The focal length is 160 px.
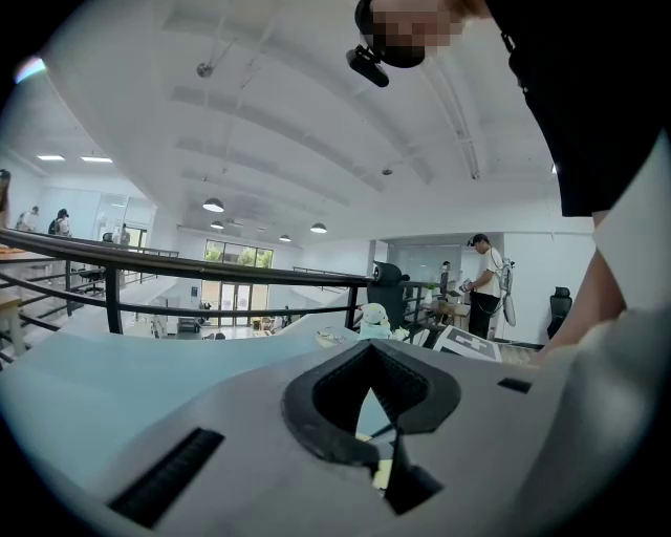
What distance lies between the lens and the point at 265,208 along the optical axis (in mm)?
5673

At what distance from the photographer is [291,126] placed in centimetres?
257.7

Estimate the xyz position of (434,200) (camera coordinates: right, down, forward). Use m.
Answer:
(2.686, -1.659, 3.537)

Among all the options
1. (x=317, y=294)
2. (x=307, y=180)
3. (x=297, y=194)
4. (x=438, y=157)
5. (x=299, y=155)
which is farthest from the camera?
(x=317, y=294)

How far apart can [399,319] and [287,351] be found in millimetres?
924

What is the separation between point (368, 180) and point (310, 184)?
171.2 cm

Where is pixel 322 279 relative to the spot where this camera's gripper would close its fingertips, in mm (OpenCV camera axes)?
(-69, 44, 875)

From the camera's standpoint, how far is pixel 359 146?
2976mm

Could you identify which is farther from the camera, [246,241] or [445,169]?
[246,241]

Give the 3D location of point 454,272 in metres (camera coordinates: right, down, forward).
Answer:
(3.597, 0.239, 3.942)

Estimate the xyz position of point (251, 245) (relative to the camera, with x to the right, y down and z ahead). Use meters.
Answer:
(-3.393, -0.761, 6.162)

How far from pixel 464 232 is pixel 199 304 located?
9.011m

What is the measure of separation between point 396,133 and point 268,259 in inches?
236.48

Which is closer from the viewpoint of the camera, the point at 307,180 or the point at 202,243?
the point at 307,180

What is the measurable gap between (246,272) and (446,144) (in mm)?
3865

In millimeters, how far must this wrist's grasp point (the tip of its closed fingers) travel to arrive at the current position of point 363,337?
325

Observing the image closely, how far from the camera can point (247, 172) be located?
376.4 cm

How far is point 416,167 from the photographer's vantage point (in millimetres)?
3081

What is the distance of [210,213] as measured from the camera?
513.2 centimetres

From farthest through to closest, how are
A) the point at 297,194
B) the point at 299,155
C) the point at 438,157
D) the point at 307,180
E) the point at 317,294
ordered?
the point at 317,294 > the point at 297,194 > the point at 307,180 > the point at 299,155 > the point at 438,157

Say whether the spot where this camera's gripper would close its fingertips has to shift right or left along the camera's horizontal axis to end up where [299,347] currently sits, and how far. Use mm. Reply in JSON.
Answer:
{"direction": "left", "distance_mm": 130}

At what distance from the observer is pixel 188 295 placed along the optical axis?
497.9cm

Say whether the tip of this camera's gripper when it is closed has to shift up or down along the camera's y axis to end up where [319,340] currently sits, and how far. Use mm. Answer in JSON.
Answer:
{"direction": "down", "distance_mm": 250}

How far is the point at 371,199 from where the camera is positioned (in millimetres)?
4970

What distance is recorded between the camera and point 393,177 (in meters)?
3.824

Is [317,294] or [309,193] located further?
[317,294]

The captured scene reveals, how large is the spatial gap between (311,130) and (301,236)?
4268 mm
